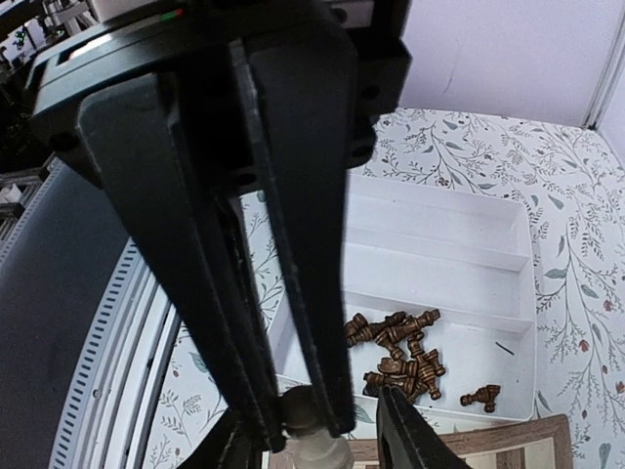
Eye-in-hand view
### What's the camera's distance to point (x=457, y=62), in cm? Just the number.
53.8

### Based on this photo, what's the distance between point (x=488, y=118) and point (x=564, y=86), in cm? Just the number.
21.8

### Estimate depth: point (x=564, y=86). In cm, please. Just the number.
51.1

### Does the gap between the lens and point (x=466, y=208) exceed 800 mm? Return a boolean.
false

